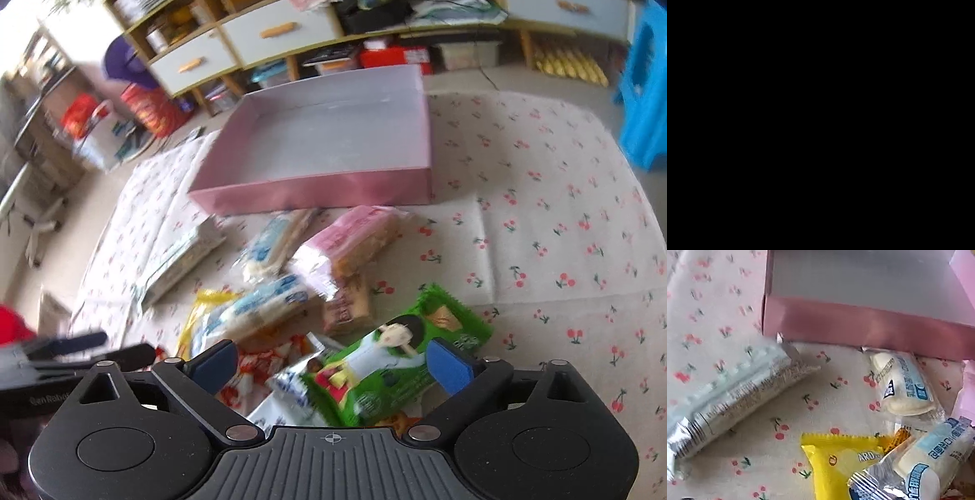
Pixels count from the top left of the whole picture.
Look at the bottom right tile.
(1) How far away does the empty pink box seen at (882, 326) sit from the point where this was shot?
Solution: I'd estimate 0.291 m.
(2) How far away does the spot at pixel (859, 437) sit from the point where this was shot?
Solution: I'd estimate 0.238 m.
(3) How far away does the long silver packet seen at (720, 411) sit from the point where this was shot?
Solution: I'd estimate 0.222 m.
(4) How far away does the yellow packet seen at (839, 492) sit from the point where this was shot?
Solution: I'd estimate 0.198 m.
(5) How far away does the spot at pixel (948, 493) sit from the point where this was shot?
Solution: I'd estimate 0.203 m.
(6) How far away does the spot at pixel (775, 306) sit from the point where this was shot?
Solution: I'd estimate 0.269 m.
